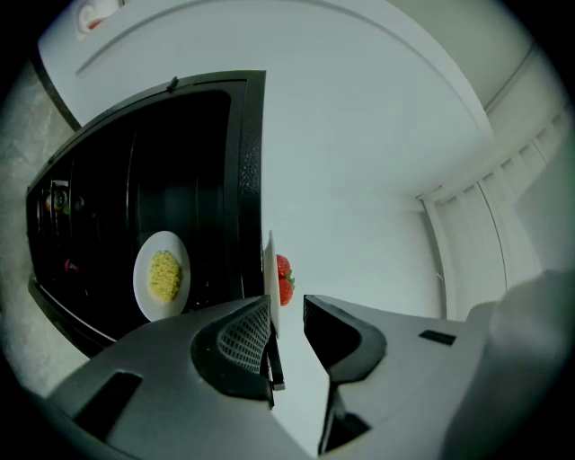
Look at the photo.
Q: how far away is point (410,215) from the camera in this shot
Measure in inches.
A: Around 44.7 in
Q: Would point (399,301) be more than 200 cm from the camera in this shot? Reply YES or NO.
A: NO
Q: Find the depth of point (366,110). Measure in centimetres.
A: Around 44.3 cm
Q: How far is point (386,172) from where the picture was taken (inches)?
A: Around 32.4 in
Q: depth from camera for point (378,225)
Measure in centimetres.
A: Around 102.0 cm
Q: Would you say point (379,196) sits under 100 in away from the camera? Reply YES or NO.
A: YES
